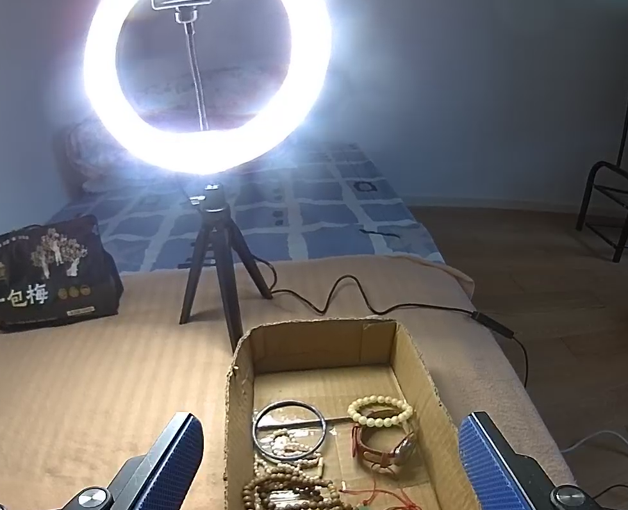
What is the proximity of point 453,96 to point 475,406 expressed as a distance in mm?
1549

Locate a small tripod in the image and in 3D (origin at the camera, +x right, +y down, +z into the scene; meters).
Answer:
(226, 266), at (-0.100, 0.012, 0.446)

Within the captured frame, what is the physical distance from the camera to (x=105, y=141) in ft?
3.473

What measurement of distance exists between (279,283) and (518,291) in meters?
0.907

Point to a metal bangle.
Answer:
(288,424)

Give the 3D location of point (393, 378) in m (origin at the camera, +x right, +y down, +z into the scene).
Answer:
(0.086, 0.132, 0.405)

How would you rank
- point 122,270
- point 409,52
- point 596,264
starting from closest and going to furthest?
point 122,270 < point 596,264 < point 409,52

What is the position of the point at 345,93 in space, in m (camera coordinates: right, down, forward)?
(0.126, -0.686, 1.563)

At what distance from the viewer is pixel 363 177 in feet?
3.754

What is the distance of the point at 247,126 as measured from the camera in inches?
14.96

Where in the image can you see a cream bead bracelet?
(381, 411)

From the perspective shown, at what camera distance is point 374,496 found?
0.921 ft

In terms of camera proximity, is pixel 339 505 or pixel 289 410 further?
pixel 289 410

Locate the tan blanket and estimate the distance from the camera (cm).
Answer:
(38, 398), 37.9 cm

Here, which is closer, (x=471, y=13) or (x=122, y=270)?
(x=122, y=270)

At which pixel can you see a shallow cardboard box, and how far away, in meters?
(422,391), 0.337 meters

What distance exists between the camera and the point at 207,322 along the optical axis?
0.518 metres

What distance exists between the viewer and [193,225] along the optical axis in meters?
0.848

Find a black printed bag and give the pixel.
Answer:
(47, 275)

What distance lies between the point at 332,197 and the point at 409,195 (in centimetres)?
89.9

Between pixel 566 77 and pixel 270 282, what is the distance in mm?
1813

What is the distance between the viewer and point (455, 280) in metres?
0.613

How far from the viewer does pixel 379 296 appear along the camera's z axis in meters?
0.564
